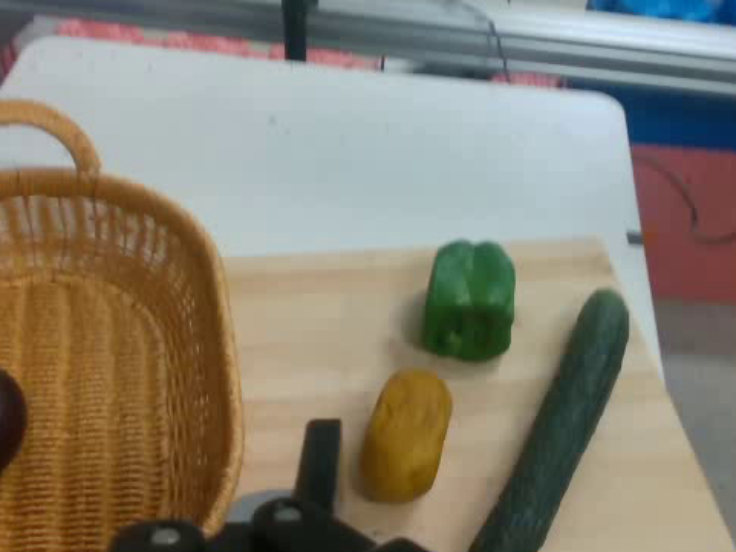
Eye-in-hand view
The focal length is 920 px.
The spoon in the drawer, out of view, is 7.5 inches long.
(1) Can you tell how far the point at 352,222 is from the camera? [centimetres] Answer in JSON.
Solution: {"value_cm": 76.1}
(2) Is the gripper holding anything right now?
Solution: No, the gripper doesn't appear to be holding anything.
(3) Between the point at 293,89 and the point at 285,372, what's closest to the camera? Answer in JSON.
Solution: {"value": "point at 285,372"}
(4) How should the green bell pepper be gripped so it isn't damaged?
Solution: Grip it gently around its sides, since squeezing too hard could crush its hollow body.
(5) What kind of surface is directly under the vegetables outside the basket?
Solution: They are on a light wooden board.
(6) Does the point at 5,324 or the point at 680,346 sit farther from the camera? Answer in JSON.
Solution: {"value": "point at 680,346"}
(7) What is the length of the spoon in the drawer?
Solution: The spoon in the drawer is 7.5 inches long.
(8) The board at 314,329 and the point at 718,334: how much farther off is the second one? [centimetres] Answer in JSON.
Solution: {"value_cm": 86.8}
